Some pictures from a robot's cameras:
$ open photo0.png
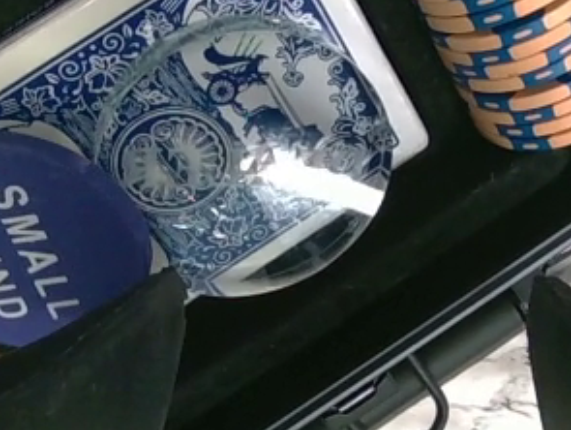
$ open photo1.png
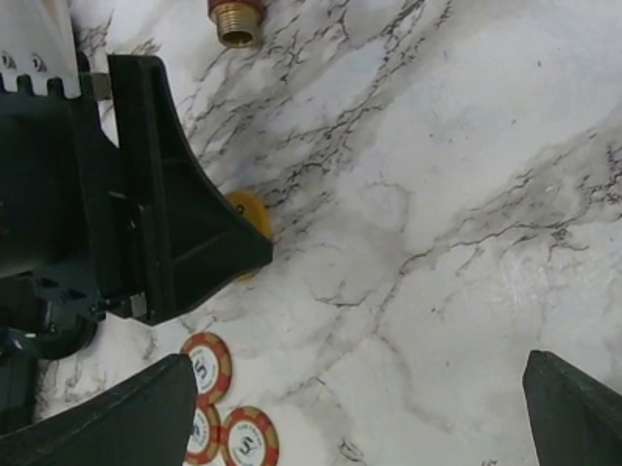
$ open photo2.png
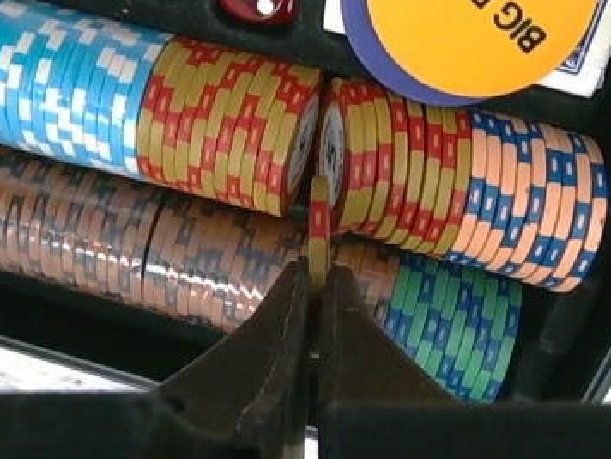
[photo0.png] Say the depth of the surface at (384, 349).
approximately 15.8 cm

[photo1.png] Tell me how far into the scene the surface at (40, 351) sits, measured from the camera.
approximately 40.1 cm

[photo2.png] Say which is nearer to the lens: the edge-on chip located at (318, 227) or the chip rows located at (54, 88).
the edge-on chip

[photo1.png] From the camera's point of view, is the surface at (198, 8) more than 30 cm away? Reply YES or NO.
YES

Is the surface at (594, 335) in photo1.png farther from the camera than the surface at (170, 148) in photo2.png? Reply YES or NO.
YES

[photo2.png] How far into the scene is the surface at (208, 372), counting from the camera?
approximately 8.9 cm

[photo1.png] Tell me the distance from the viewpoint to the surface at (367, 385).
approximately 27.4 cm

